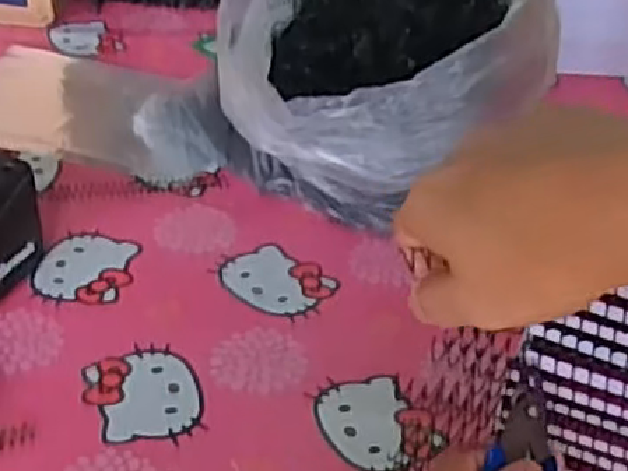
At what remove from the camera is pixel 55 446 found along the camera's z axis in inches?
23.83

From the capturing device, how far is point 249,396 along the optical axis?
64.9cm

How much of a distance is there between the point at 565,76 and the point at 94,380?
65.5 centimetres

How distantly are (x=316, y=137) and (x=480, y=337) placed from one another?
0.411 m

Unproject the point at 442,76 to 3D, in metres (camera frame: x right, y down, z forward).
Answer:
(0.098, -0.121, 0.708)

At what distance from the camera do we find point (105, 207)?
81.2cm

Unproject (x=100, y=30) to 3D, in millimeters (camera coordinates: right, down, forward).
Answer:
(-239, -232, 1075)

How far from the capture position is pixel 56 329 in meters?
0.692

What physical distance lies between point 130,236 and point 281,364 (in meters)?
0.190

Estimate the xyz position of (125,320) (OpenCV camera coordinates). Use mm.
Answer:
(-137, 62, 701)

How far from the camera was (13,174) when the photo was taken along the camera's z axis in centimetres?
68.9

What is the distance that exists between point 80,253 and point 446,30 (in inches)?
14.06

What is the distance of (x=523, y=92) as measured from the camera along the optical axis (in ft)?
2.540

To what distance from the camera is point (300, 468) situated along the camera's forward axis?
599mm

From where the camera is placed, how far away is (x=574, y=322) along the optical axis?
34.1cm

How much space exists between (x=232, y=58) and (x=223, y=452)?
0.350m

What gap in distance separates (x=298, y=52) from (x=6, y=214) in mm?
277

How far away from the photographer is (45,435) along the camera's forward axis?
0.611 m
